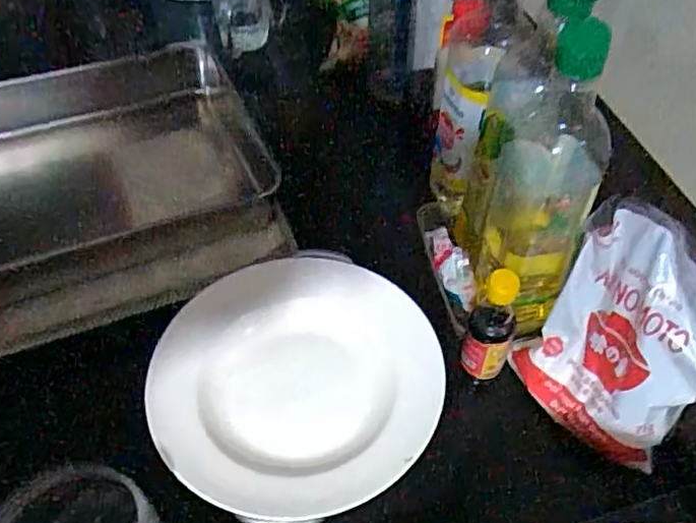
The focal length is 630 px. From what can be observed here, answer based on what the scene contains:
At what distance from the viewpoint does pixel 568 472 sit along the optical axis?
55.7 centimetres

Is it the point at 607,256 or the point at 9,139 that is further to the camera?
the point at 9,139

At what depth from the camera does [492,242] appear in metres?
0.598

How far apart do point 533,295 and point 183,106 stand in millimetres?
513

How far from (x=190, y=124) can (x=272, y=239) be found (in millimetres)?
280

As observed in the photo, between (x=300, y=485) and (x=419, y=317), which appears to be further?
(x=419, y=317)

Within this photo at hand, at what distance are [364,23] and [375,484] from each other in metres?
0.647

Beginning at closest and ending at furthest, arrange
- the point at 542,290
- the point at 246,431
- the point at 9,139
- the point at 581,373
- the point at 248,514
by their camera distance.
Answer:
the point at 248,514
the point at 246,431
the point at 581,373
the point at 542,290
the point at 9,139

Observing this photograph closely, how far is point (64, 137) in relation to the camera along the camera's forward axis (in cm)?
80.7

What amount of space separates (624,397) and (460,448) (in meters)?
0.163

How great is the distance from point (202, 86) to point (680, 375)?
634mm

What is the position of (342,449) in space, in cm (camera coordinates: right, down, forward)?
(-0.4, 13.5, 44.8)

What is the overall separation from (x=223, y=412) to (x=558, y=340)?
292mm

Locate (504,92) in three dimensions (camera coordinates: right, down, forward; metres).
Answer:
(0.138, -0.148, 0.558)

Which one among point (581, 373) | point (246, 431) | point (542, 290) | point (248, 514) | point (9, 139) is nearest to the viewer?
point (248, 514)

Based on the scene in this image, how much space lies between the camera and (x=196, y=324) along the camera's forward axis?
1.687ft

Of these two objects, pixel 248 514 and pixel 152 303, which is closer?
pixel 248 514

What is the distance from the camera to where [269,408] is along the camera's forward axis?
485 mm

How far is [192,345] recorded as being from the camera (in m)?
0.507

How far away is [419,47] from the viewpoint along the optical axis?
80.0cm

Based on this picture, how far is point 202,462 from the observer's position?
1.453 ft

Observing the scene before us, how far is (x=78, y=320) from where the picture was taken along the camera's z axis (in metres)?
0.608

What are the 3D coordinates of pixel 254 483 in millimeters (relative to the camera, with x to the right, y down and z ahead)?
(-64, 153, 429)
